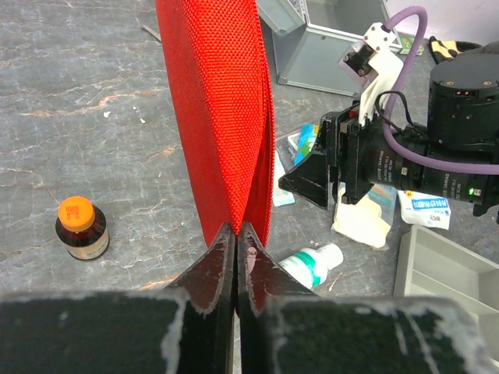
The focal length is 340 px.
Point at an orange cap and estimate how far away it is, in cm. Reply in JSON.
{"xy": [76, 214], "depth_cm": 29.3}
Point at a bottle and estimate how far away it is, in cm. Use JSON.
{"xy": [308, 265], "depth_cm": 39.1}
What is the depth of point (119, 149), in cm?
43.7
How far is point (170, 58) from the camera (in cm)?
14.8
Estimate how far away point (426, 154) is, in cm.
28.1
